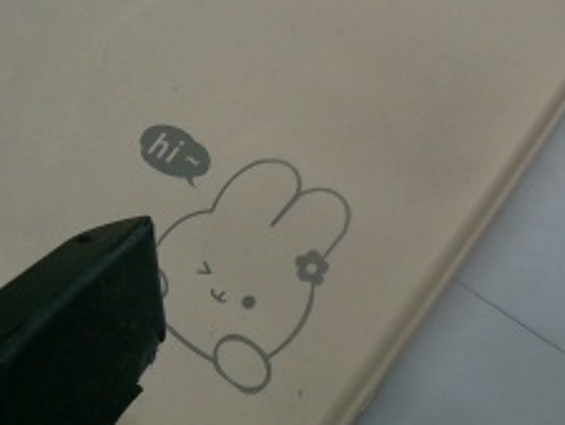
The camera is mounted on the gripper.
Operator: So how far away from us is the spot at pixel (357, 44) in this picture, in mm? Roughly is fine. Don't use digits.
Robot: two hundred twenty-six millimetres
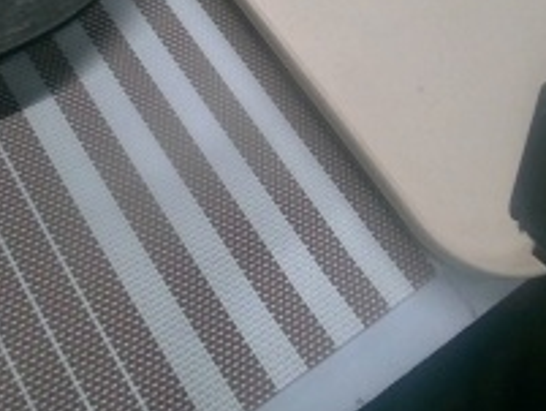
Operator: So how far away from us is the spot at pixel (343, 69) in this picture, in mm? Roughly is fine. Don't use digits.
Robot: two hundred twenty millimetres
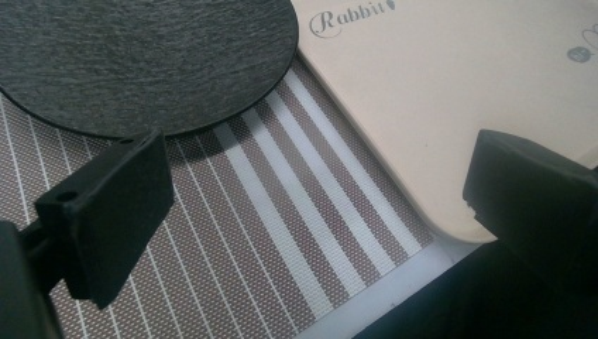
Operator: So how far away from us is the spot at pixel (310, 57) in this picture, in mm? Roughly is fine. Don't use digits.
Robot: two hundred fifty millimetres
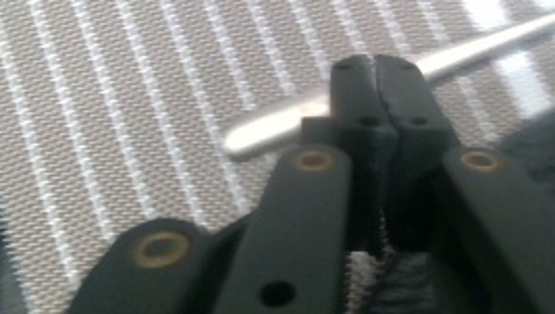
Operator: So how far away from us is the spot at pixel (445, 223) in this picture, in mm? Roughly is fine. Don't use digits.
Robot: seventy-eight millimetres
